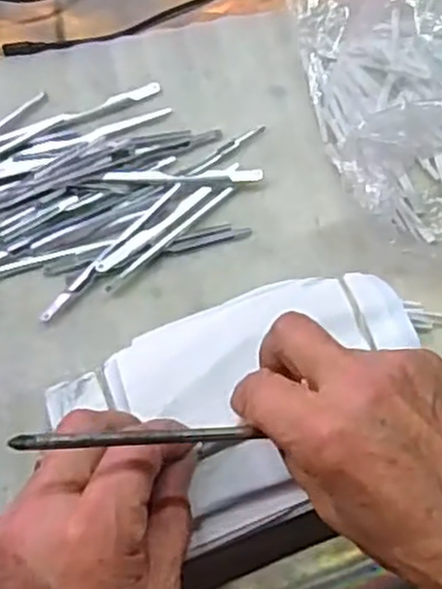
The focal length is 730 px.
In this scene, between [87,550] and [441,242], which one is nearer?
[87,550]

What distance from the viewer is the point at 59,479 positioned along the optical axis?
0.914 ft

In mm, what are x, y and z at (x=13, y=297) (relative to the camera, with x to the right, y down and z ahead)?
(-109, 0, 408)

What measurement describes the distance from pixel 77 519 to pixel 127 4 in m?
0.363

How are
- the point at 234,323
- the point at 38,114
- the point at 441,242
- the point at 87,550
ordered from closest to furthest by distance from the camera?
1. the point at 87,550
2. the point at 234,323
3. the point at 441,242
4. the point at 38,114

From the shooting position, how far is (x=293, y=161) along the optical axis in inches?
17.04

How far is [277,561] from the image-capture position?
358 mm

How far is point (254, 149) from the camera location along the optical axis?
439 millimetres

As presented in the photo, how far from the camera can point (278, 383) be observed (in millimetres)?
282

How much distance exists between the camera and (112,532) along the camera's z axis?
0.260 metres

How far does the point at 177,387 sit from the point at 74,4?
0.300 m

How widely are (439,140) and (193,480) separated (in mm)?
201

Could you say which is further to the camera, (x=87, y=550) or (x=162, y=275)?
(x=162, y=275)

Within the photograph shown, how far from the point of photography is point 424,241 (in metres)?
0.405

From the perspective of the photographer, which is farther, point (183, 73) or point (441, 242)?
point (183, 73)

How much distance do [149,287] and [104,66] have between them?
0.159 m

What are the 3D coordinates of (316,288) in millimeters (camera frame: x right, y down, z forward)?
(47, -3, 357)

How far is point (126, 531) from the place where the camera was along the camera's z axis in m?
0.263

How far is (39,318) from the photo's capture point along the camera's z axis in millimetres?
401

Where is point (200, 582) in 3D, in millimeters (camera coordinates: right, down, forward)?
(-8, 127, 354)

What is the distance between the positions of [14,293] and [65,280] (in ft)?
0.088

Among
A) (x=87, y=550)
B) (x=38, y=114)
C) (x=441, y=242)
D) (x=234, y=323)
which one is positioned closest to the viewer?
(x=87, y=550)

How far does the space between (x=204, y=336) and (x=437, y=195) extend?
0.168m
